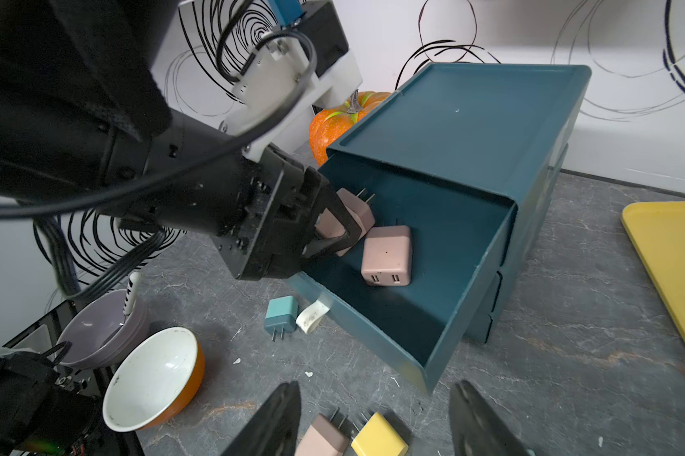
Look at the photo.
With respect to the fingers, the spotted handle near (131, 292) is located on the left.
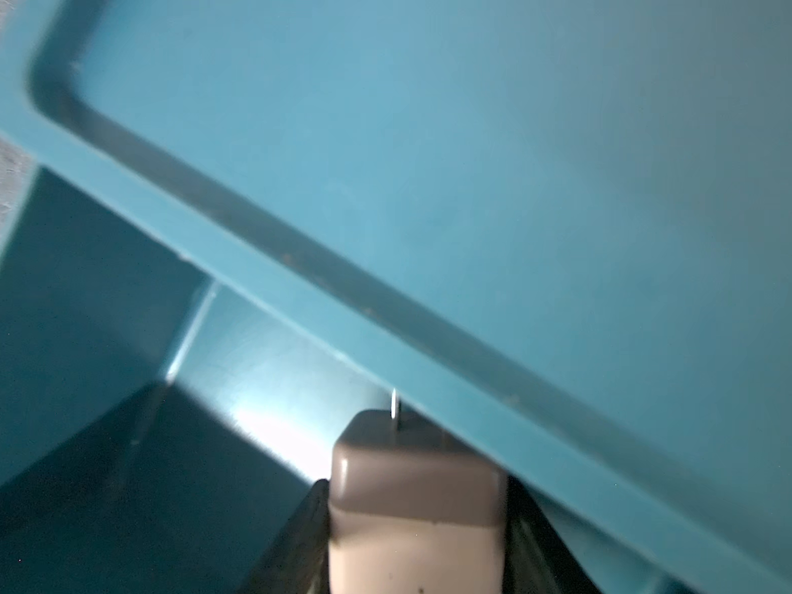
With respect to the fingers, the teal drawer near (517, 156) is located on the right.
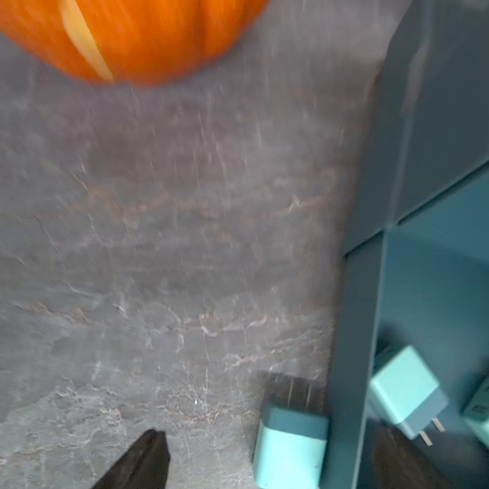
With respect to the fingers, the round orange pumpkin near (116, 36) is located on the left.
